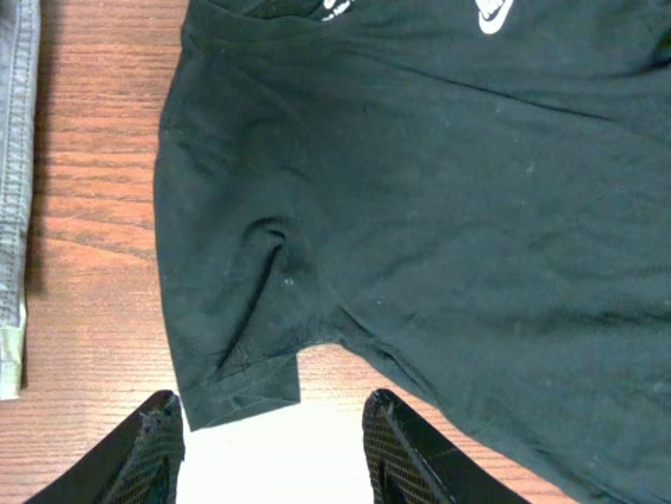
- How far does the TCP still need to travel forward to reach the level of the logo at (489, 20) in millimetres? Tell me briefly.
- About 269 mm.
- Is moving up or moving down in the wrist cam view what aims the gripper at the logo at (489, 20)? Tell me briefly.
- Up, toward the logo at (489, 20).
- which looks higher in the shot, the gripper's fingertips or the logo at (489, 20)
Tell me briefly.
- In the shot, the logo at (489, 20) appears higher than the gripper's fingertips.
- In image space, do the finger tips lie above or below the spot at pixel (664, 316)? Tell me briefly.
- In the frame, the finger tips are below the spot at pixel (664, 316).
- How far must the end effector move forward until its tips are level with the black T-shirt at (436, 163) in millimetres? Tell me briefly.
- 217 mm ahead.
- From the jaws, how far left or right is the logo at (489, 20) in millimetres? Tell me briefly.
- Approximately 144 mm right.
